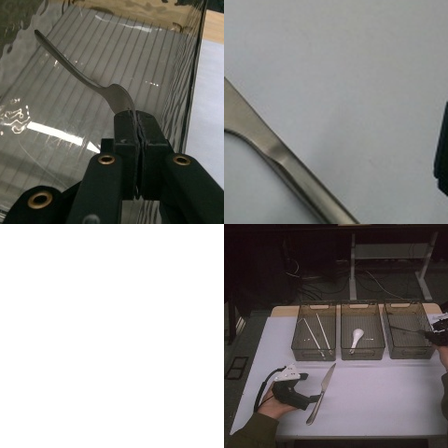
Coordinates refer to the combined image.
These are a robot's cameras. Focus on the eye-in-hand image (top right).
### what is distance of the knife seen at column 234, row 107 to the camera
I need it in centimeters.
about 16.1 cm

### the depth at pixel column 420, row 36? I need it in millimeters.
about 240 mm

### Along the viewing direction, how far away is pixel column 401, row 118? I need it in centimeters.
about 19.4 cm

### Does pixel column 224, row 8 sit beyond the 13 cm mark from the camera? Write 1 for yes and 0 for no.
1

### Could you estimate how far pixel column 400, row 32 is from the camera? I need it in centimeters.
about 23.6 cm

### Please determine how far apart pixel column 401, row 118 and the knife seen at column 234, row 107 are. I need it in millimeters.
about 89 mm

